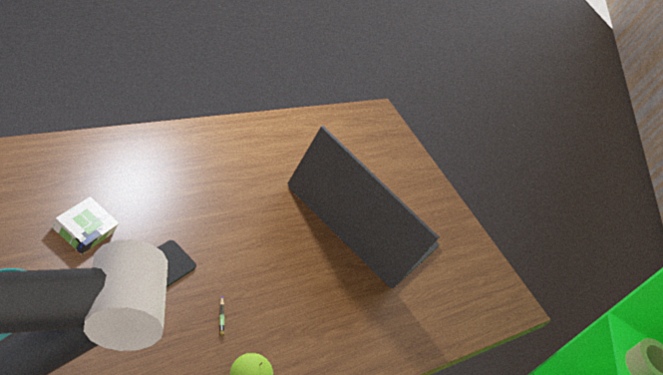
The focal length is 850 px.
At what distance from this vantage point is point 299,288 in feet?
5.485

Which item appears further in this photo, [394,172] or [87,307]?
[394,172]

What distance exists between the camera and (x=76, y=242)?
1469 mm

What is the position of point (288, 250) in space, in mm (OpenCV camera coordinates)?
(-87, 129, 1725)

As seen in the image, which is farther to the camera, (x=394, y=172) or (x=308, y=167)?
(x=394, y=172)

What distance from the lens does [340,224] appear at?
179.8cm

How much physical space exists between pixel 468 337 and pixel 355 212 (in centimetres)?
36.4

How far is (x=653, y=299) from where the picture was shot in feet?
6.558

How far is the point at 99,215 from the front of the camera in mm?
1515

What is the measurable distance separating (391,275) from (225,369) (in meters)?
0.455

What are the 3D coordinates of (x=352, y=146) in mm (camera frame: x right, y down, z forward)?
(50, -100, 2055)

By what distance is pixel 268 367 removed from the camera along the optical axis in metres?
1.431

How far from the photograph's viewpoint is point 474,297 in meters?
1.905

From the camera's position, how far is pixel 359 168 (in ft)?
5.529

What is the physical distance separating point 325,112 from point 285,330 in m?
0.683

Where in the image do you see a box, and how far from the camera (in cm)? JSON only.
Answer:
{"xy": [85, 225], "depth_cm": 148.6}

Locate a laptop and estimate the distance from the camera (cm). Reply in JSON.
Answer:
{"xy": [361, 209], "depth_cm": 173.7}

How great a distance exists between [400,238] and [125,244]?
0.872 meters
